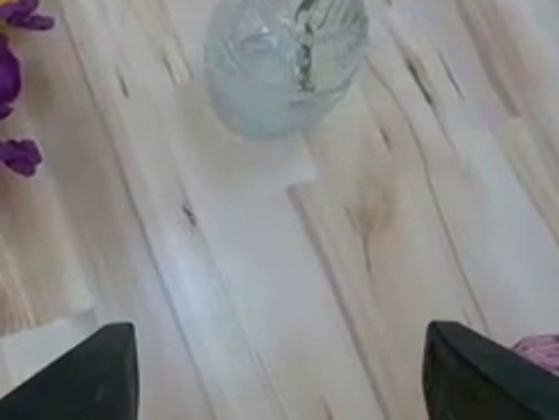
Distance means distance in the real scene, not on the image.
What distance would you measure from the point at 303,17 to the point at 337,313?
0.468 feet

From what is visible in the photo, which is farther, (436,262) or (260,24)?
(436,262)

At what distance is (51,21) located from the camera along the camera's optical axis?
1.179 feet

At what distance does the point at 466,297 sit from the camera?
38.9 cm

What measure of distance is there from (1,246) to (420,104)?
0.779 ft

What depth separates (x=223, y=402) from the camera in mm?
335

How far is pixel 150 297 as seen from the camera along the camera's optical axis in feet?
1.123

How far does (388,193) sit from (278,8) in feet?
0.421

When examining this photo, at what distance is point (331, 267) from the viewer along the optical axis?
374 mm

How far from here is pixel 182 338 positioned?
0.340 metres

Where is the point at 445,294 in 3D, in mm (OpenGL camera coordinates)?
(84, -44, -386)

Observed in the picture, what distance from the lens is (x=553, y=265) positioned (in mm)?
410

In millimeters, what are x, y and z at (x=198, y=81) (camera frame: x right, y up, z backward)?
(-44, 67, -389)

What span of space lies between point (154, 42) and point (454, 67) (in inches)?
6.81

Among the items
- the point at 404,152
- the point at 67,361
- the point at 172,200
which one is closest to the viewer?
the point at 67,361

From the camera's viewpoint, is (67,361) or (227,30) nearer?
(67,361)

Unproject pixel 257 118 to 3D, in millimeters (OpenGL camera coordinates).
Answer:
(-11, 44, -361)

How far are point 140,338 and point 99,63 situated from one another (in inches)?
5.65

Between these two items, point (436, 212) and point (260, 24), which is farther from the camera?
point (436, 212)

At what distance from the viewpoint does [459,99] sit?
431 millimetres

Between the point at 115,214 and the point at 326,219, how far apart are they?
107 millimetres

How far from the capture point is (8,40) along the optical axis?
35.4 cm

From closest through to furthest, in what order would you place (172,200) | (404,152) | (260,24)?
(260,24) < (172,200) < (404,152)
